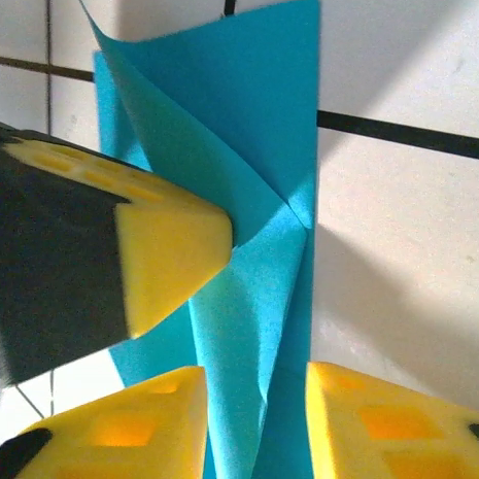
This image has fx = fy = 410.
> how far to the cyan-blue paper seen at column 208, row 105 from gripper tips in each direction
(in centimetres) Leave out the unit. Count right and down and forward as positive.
-1.3, -5.3, 5.8
